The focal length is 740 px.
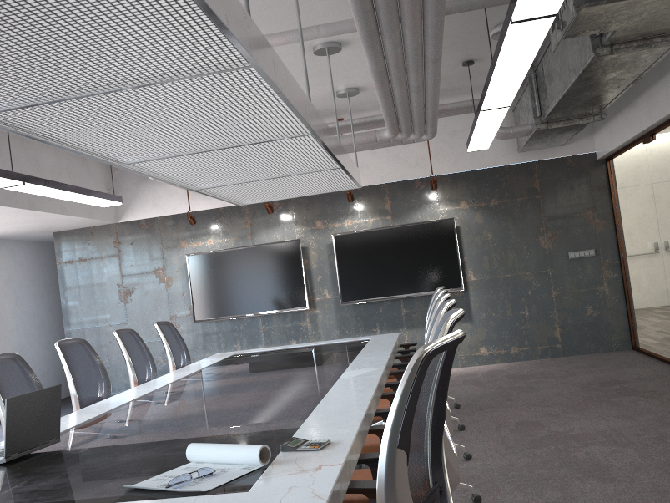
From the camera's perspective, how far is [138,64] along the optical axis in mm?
2953

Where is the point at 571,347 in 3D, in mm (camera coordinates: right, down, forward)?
(3020, 1221, 9570)

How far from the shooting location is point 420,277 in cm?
970

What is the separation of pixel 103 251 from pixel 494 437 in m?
6.65

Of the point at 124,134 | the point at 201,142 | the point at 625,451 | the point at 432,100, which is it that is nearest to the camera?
the point at 124,134

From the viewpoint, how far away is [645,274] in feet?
28.1

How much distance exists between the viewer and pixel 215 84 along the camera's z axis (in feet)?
11.1

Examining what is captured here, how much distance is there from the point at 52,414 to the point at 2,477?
56 cm

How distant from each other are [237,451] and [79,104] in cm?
182

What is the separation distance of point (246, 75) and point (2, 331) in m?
8.52

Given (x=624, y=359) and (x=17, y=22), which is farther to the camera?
(x=624, y=359)

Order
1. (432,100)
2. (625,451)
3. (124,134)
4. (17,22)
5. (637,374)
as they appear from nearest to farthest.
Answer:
1. (17,22)
2. (124,134)
3. (625,451)
4. (432,100)
5. (637,374)

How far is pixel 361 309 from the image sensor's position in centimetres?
992

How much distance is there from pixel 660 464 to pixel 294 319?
604cm

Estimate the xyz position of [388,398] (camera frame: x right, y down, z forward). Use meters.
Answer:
(0.32, 0.88, 4.41)

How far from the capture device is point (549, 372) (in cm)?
851

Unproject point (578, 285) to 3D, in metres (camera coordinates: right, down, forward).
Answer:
(3.10, 0.43, 9.58)

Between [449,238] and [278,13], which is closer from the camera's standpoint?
[278,13]

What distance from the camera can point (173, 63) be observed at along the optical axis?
3.01 meters

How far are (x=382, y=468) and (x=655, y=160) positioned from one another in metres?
6.68

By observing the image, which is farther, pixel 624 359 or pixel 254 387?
pixel 624 359

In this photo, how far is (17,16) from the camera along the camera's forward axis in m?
2.32

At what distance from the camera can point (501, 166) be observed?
9725 mm
